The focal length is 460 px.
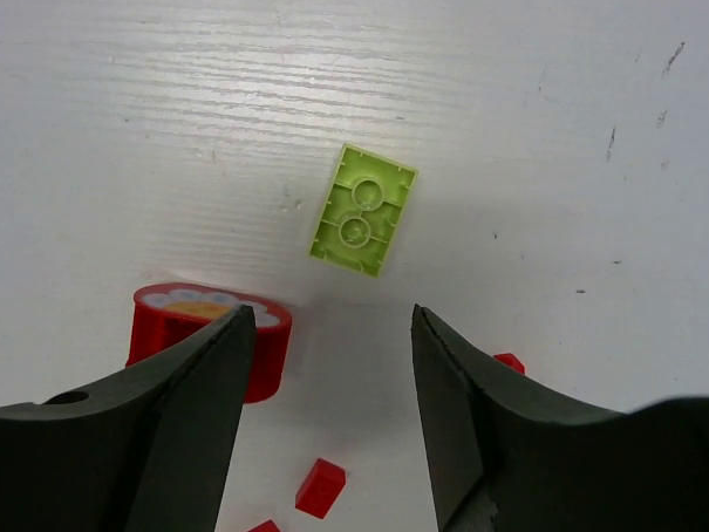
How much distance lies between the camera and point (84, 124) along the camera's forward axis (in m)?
0.191

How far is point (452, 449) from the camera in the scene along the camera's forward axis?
0.095 m

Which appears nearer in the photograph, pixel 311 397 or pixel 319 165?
pixel 319 165

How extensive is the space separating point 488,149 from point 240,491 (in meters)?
0.207

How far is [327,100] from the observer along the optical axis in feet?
0.640

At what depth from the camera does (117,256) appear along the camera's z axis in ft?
0.668

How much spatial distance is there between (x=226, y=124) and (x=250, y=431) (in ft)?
0.478

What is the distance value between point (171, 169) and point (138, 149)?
1.6 cm

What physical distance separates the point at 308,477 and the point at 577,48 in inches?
9.33

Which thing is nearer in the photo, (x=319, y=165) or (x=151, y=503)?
(x=151, y=503)

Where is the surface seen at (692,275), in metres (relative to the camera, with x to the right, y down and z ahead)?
(0.166, 0.005, 0.224)

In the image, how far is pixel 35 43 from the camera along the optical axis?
0.601ft

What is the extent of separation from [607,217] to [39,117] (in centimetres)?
25.5

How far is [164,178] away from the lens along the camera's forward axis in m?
0.198

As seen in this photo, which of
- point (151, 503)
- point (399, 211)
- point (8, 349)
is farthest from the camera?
point (8, 349)

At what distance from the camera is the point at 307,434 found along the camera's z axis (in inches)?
9.00

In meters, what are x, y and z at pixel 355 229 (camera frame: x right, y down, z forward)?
(0.000, -0.015, 0.189)

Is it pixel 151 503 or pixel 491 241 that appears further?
pixel 491 241

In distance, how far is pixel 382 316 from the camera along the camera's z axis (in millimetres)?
218

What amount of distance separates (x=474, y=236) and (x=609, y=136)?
0.075 metres

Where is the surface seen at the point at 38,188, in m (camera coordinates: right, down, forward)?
(-0.136, -0.034, 0.195)

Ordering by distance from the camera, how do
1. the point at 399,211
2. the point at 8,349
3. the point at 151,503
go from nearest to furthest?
the point at 151,503, the point at 399,211, the point at 8,349

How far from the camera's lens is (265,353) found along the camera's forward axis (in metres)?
0.182
